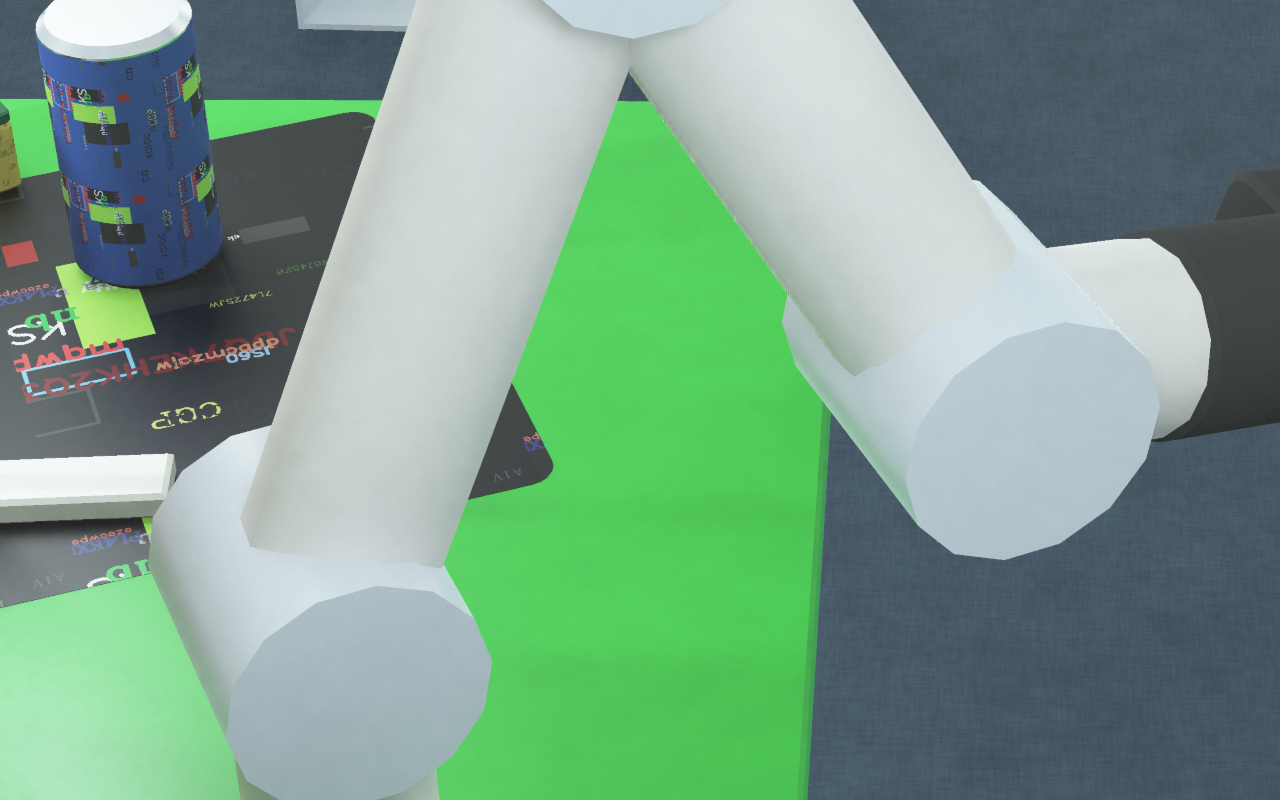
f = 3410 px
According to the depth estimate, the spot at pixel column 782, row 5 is 94 cm from the camera.
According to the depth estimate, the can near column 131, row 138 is 144 cm from the camera.
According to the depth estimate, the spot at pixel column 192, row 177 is 147 cm from the camera.
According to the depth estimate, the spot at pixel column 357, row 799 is 104 cm from the camera.
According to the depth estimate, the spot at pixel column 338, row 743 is 102 cm from the camera.
